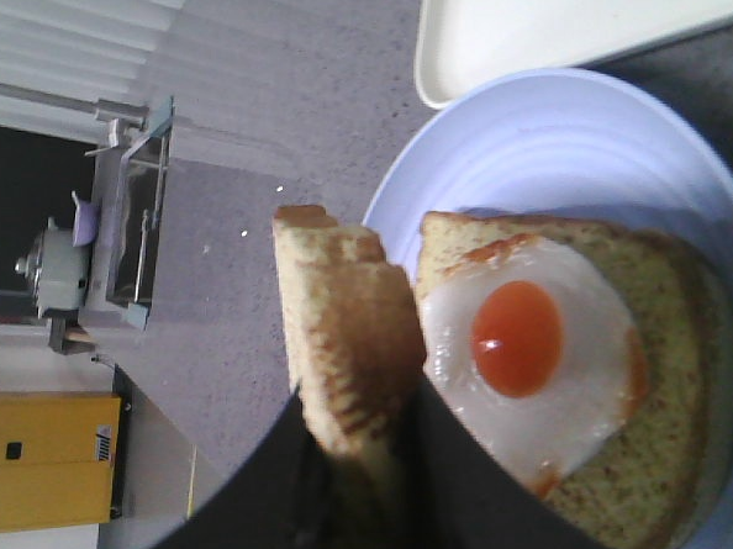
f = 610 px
**Question:** How far from the camera would you say the surface at (607,464) is? (Unit: millimetres) Roughly is fine.
**Answer:** Around 183 millimeters

**Question:** depth of the surface at (505,533)
(Unit: millimetres) Roughly is fine.
**Answer:** Around 67 millimeters

**Question:** Can you tell if the surface at (411,378) is more than 200 millimeters away from the camera? Yes or no?
**Answer:** No

